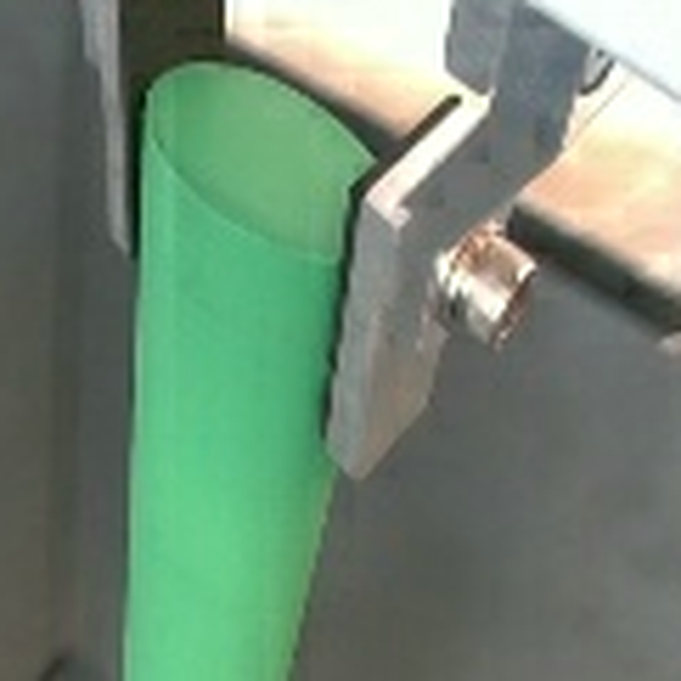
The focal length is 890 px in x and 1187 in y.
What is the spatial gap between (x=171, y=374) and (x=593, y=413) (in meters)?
0.206

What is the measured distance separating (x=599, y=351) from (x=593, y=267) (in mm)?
28

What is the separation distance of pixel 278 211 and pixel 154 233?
0.021m

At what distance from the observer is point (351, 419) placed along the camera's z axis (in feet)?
0.440

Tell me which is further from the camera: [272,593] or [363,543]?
[363,543]

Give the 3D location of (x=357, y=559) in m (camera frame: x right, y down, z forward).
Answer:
(0.006, 0.062, 0.334)

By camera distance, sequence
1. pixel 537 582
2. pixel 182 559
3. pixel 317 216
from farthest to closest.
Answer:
1. pixel 537 582
2. pixel 182 559
3. pixel 317 216

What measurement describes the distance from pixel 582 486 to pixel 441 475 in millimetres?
48

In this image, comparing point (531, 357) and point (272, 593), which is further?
point (531, 357)

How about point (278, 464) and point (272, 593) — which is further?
point (272, 593)

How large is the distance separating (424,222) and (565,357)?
21.9 cm

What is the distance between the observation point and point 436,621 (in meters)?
0.322

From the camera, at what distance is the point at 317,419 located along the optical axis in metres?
0.149

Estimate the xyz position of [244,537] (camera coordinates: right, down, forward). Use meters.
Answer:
(-0.018, 0.027, 0.160)

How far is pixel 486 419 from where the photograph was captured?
0.328m

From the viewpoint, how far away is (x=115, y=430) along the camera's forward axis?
376 millimetres

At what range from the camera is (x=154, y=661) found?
188 mm

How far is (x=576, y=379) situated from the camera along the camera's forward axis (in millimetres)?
321

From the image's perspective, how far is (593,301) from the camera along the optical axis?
0.323m

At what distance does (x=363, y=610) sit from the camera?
33.0 cm

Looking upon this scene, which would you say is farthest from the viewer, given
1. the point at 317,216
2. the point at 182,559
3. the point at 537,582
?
the point at 537,582

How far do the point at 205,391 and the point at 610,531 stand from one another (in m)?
0.206

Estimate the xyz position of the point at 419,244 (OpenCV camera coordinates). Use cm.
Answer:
(1.0, -0.9, 11.6)
